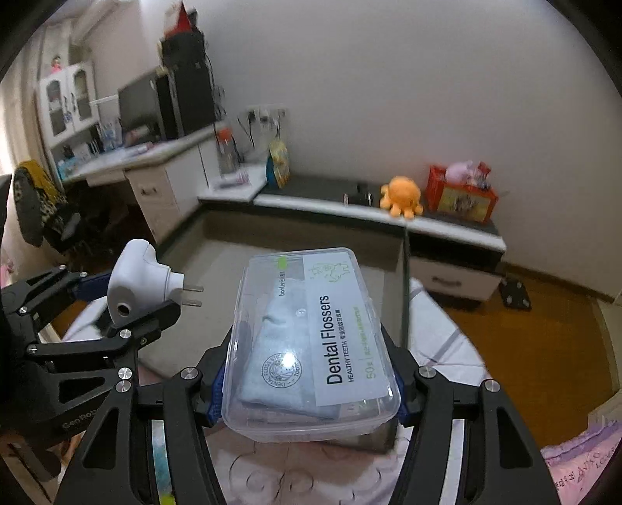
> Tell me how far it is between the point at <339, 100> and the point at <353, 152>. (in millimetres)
Approximately 282 mm.
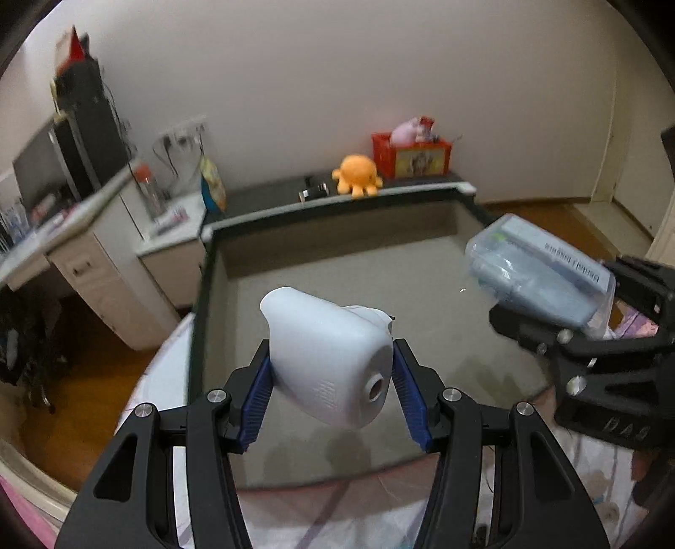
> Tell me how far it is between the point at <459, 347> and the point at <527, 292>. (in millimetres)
Approximately 98 mm.
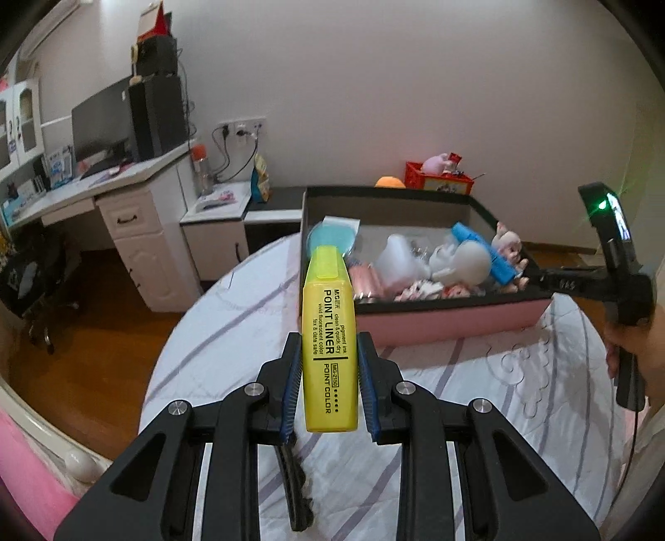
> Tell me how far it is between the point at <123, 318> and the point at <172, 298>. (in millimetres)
Approximately 401 mm.
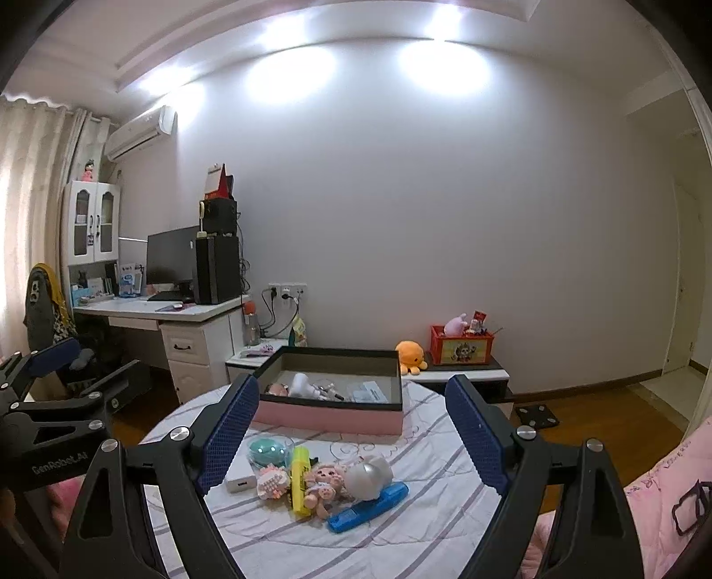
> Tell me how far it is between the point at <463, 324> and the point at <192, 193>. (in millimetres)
Approximately 1921 mm.
